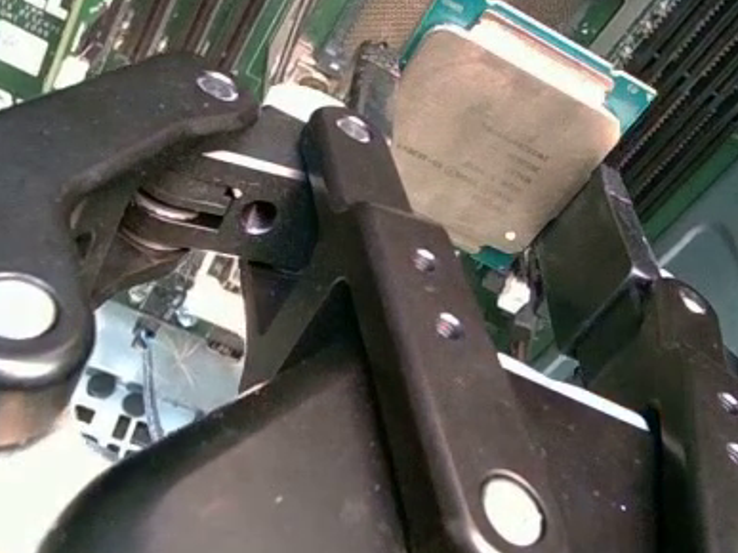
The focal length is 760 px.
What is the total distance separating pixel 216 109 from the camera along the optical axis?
0.329 ft

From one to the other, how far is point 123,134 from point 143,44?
118 millimetres

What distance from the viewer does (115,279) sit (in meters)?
0.103

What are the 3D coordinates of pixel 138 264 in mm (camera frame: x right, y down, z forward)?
(-31, -2, 105)

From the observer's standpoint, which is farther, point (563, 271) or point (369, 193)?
point (563, 271)

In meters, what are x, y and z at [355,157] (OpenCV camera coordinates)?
(-0.002, -0.017, 0.103)

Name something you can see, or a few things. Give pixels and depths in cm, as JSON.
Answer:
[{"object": "cpu", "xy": [517, 142], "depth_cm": 14.2}]

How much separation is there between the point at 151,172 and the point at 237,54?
11.2 centimetres

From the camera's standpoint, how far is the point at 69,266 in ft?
0.224

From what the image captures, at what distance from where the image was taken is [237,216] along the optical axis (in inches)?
4.16

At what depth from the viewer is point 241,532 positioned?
0.189 feet

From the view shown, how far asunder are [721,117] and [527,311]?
0.255 feet

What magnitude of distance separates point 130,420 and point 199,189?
0.228 metres

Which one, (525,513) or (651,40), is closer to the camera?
(525,513)

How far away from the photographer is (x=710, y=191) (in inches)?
8.46

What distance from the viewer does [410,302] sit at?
0.256 ft

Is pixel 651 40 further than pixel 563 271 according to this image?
Yes

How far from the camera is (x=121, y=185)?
0.086 m
